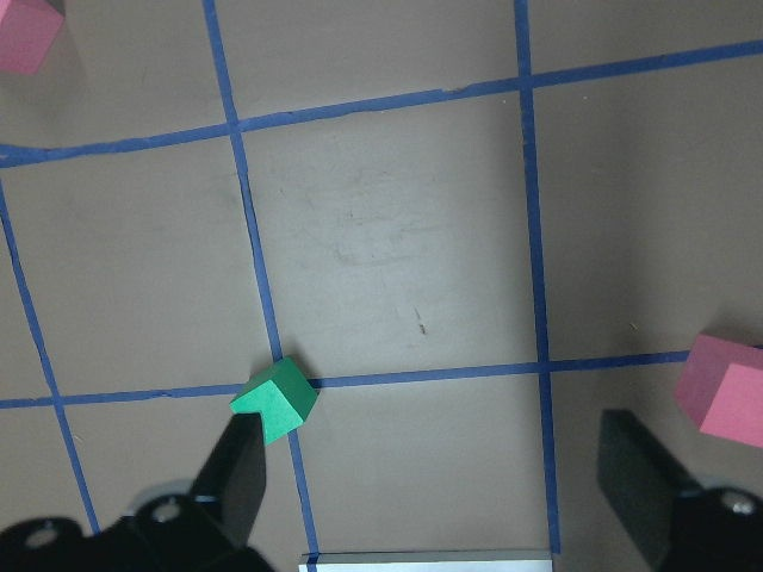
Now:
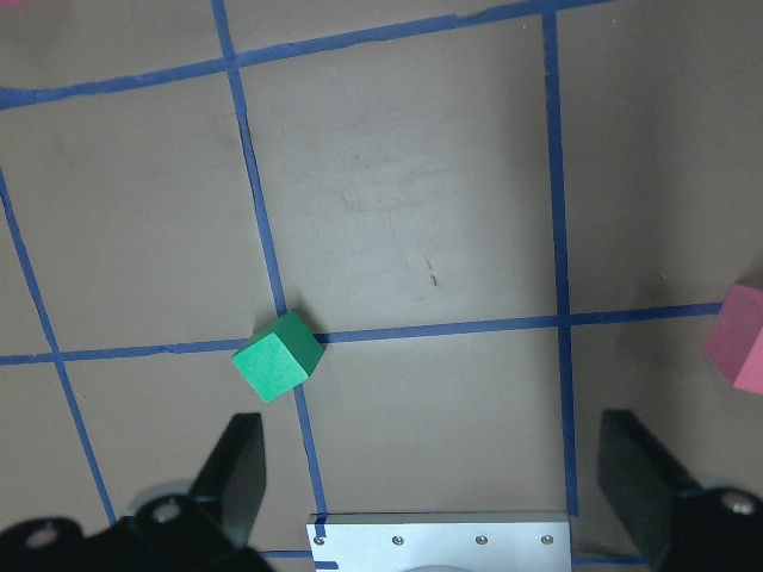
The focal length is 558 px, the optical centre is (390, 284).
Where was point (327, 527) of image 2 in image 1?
[318, 566]
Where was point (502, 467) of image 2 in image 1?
[488, 507]
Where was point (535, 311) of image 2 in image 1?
[517, 358]
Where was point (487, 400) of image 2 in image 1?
[472, 443]
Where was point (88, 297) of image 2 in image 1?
[90, 343]
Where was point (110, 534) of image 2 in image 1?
on the gripper
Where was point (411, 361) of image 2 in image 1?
[401, 405]
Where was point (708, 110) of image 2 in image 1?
[671, 177]
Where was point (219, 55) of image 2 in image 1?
[223, 121]
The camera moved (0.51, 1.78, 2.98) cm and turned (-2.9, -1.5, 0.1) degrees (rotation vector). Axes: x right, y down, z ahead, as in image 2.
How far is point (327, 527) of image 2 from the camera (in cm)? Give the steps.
Same point in image 1: (318, 566)
Lens distortion: small
With the camera's turn undone = (318, 566) rotated by (2.9, 1.5, -0.1) degrees = (335, 531)
Disparity in x = 335 − 327 = 8 px, too small to triangulate
Depth by eye ≈ 55.3 cm
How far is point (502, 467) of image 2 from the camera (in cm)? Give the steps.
Same point in image 1: (488, 507)
Lens distortion: small
With the camera's turn undone = (488, 507) rotated by (2.9, 1.5, -0.1) degrees = (502, 476)
Disparity in y = 476 − 467 = 9 px, too small to triangulate
Depth by eye ≈ 51.0 cm
